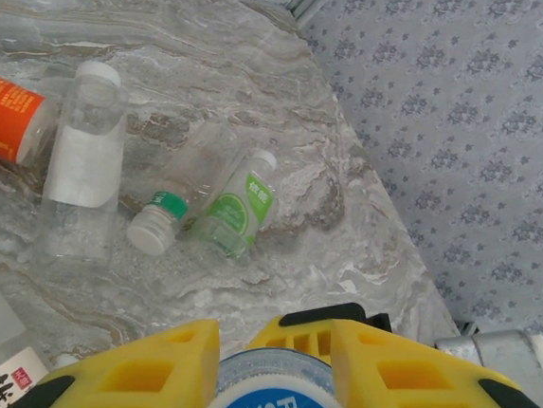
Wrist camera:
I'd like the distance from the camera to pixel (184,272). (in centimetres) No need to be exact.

38

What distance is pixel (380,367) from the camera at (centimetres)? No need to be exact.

7

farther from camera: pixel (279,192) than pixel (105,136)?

yep

